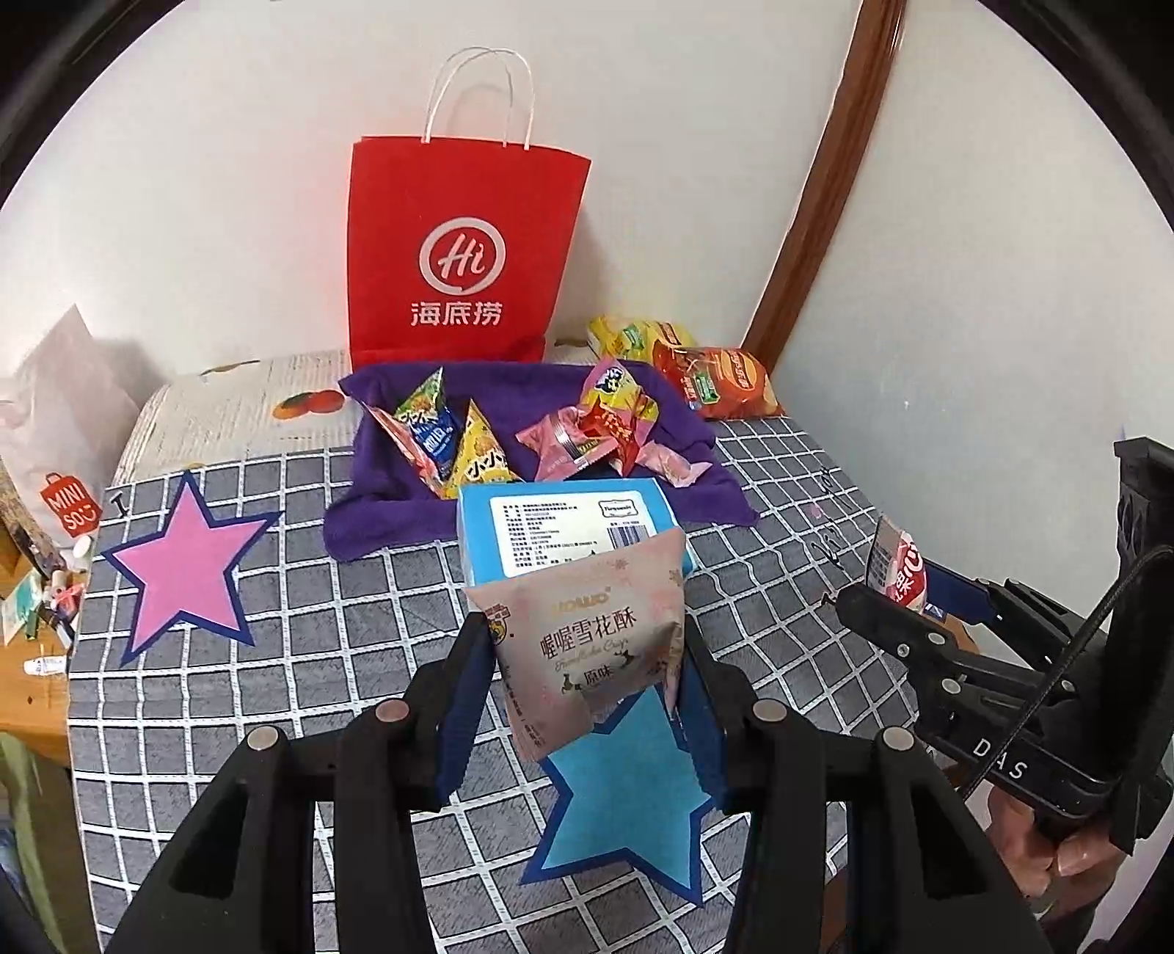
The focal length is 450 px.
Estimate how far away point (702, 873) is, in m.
0.207
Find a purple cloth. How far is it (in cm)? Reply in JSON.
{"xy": [389, 508], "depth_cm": 30.8}
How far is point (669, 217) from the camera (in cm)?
54.7
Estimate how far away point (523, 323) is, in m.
0.466
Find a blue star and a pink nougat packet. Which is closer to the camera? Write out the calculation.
Blue star: at (633, 803), depth ≈ 23.6 cm
Pink nougat packet: at (588, 630), depth ≈ 10.8 cm
Comparison: 10.8 < 23.6
Closer: pink nougat packet
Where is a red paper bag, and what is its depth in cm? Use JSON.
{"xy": [458, 230], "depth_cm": 35.3}
